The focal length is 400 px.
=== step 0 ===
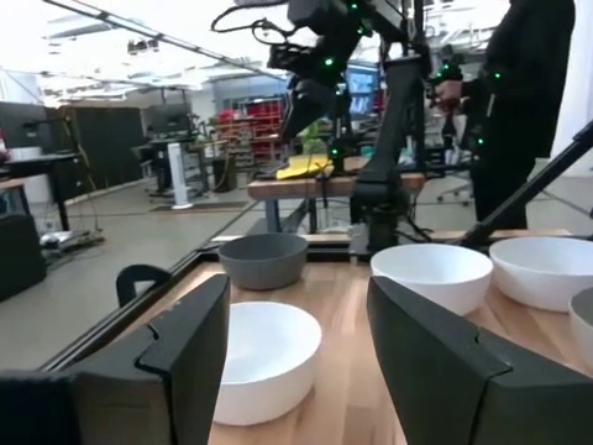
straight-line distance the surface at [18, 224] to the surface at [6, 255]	0.3 meters
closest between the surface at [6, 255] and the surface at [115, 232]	the surface at [6, 255]
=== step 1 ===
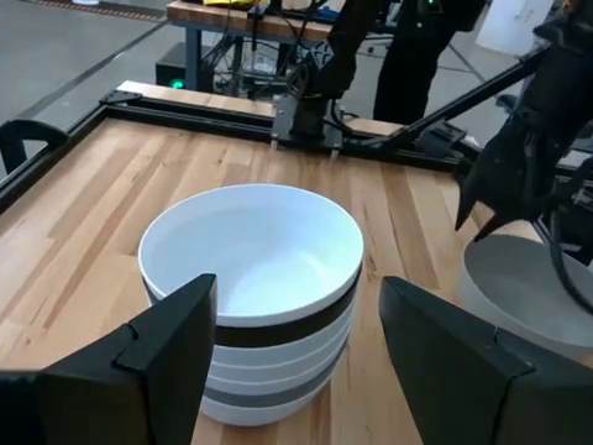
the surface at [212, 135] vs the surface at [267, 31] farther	the surface at [267, 31]
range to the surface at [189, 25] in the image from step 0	5.1 meters
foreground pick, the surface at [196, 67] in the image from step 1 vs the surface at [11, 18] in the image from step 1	the surface at [196, 67] in the image from step 1
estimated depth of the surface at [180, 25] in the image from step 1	1.6 meters
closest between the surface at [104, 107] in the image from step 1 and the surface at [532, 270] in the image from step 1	the surface at [532, 270] in the image from step 1
